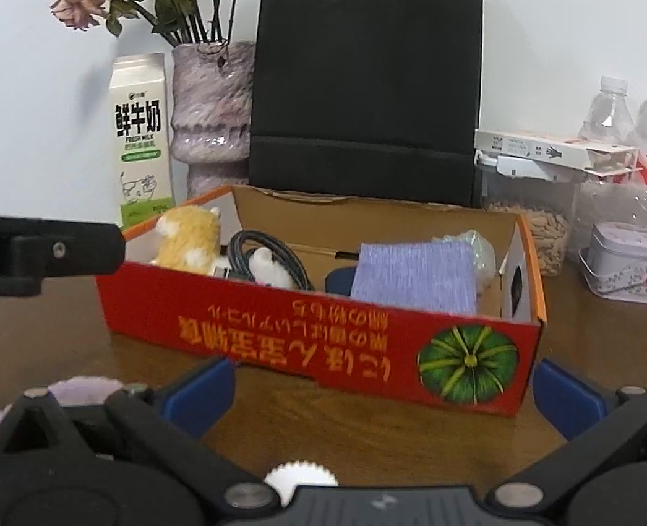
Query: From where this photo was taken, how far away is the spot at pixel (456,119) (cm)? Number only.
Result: 42.0
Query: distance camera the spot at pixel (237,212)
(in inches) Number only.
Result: 21.0
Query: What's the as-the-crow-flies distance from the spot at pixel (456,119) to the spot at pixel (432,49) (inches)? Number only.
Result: 2.9
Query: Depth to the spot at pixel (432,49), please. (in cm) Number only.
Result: 40.6
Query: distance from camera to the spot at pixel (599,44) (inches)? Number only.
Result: 16.9
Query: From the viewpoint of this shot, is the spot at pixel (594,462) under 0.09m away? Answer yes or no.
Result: yes
